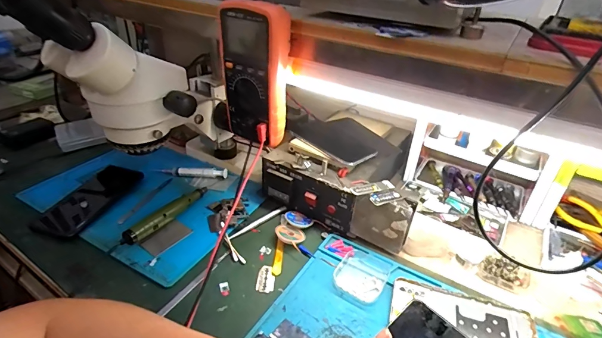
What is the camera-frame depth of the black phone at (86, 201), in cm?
55.8
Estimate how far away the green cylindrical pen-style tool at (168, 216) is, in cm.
52.6
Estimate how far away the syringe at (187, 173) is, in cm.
63.1
